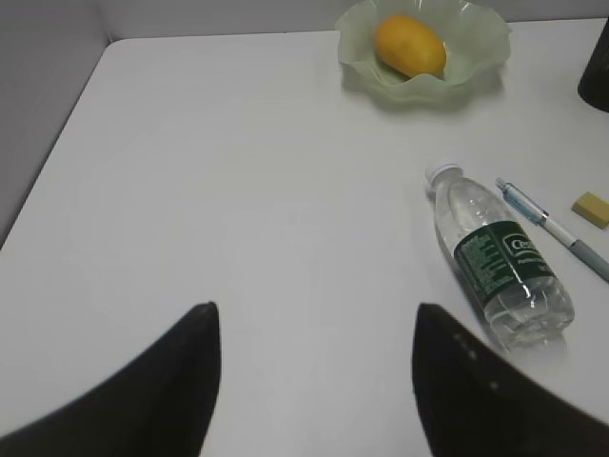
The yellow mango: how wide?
6.2 centimeters
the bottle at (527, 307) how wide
5.6 centimeters
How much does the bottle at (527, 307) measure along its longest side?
16.7 centimeters
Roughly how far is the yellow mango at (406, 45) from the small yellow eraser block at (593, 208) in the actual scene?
27.6 centimeters
